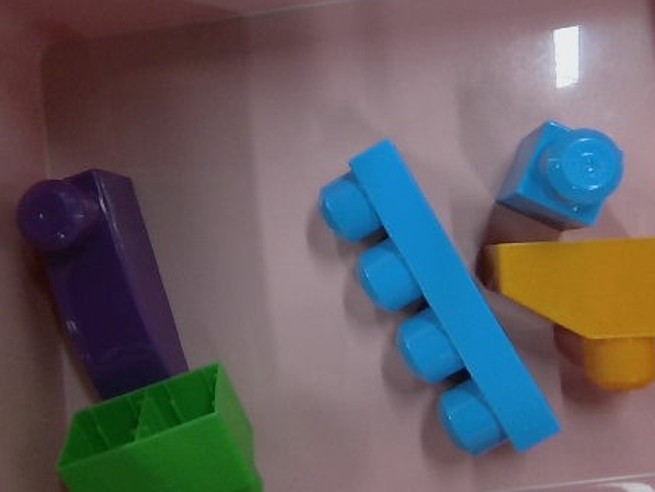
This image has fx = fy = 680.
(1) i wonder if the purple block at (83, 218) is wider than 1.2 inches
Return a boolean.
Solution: true
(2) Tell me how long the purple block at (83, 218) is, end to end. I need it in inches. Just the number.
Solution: 3.4
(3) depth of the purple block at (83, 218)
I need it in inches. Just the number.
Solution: 9.9
